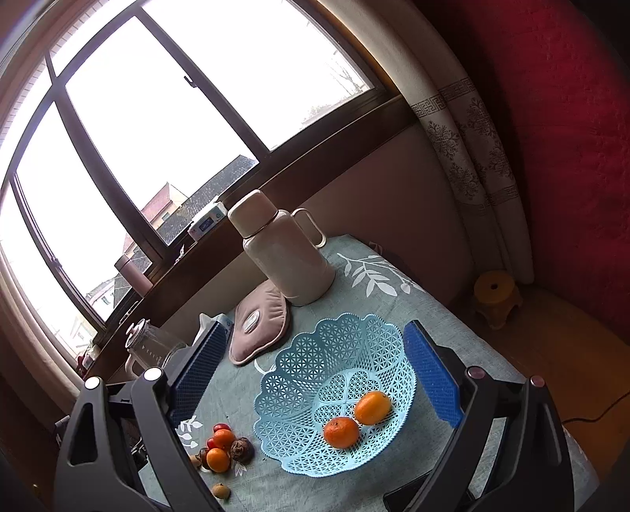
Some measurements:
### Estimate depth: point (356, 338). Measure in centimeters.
32 cm.

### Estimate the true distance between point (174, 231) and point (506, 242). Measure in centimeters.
129 cm.

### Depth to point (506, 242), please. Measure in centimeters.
73 cm.

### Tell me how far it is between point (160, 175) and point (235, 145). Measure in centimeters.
30 cm.

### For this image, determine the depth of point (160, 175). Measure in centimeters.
73 cm.

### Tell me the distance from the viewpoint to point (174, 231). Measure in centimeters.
80 cm.

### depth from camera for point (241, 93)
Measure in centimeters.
68 cm.

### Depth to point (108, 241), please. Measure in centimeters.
74 cm.

